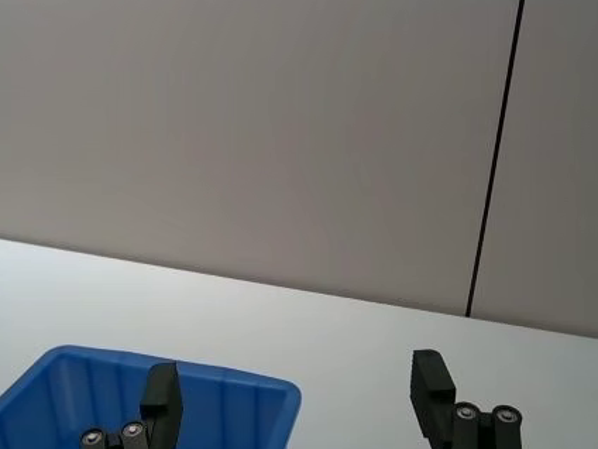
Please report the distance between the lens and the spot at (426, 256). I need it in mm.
About 568 mm

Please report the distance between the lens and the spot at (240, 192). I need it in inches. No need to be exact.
About 23 in

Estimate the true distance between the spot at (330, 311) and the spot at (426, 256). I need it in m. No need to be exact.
About 0.11 m

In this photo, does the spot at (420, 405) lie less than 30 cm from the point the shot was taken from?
Yep

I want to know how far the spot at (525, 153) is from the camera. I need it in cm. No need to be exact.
About 51 cm

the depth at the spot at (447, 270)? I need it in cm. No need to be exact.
About 57 cm

